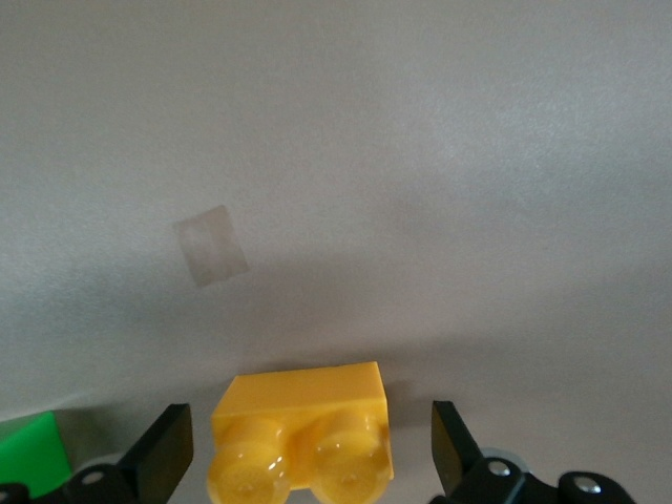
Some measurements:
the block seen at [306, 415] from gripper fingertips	0.9in
